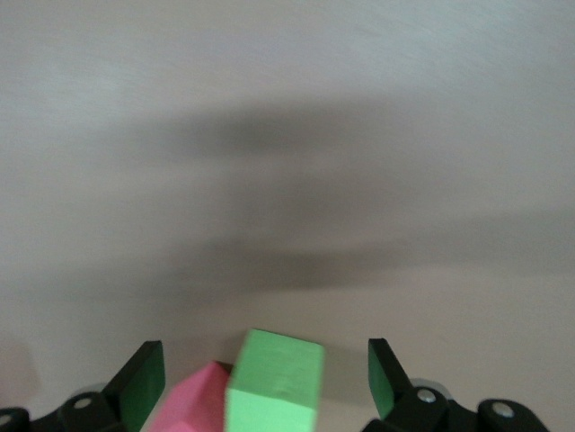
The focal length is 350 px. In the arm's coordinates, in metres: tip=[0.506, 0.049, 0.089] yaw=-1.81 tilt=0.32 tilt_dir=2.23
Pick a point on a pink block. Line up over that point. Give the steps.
Pink block: pixel (192, 409)
Where the gripper would land: (299, 254)
Error right in the image ≈ -0.075 m
Error up in the image ≈ -0.117 m
Image right, in the arm's axes = (cos(yaw), sin(yaw)) = (cos(-1.81), sin(-1.81)) = (-0.237, -0.972)
Image up, in the arm's axes = (-sin(yaw), cos(yaw)) = (0.972, -0.237)
Move = error right × image right + error up × image up = -0.075 × (-0.237, -0.972) + (-0.117) × (0.972, -0.237) = (-0.096, 0.101) m
Target = tip + move = (0.506, 0.049) + (-0.096, 0.101) = (0.410, 0.150) m
Length of the move = √((-0.096)² + 0.101²) = 0.139 m
Already lined up (within 0.02 m)? 0.139 ≥ 0.02, so no
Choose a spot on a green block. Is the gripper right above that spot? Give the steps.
Green block: pixel (274, 387)
Where the gripper would land: (299, 254)
Error right in the image ≈ -0.010 m
Error up in the image ≈ -0.081 m
Image right, in the arm's axes = (cos(yaw), sin(yaw)) = (cos(-1.81), sin(-1.81)) = (-0.237, -0.972)
Image up, in the arm's axes = (-sin(yaw), cos(yaw)) = (0.972, -0.237)
Move = error right × image right + error up × image up = -0.010 × (-0.237, -0.972) + (-0.081) × (0.972, -0.237) = (-0.076, 0.029) m
Target = tip + move = (0.506, 0.049) + (-0.076, 0.029) = (0.430, 0.078) m
Length of the move = √((-0.076)² + 0.029²) = 0.081 m
Lined up (within 0.02 m)? 0.081 ≥ 0.02, so no
